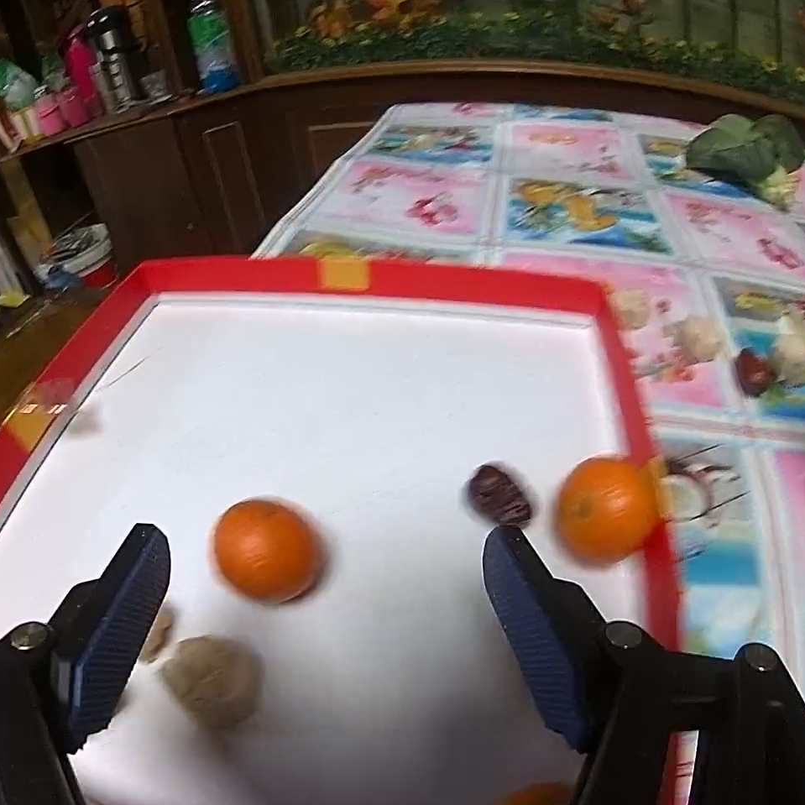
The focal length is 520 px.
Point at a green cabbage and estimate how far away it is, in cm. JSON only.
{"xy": [744, 153], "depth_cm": 33.6}
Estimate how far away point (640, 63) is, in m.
0.92
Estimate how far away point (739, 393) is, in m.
0.20
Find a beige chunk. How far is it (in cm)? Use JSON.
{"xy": [216, 681], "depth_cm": 12.8}
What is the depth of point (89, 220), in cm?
181.0
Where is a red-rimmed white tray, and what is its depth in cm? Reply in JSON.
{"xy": [467, 282], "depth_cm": 25.0}
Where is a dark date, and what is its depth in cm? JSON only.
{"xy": [499, 496], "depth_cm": 16.2}
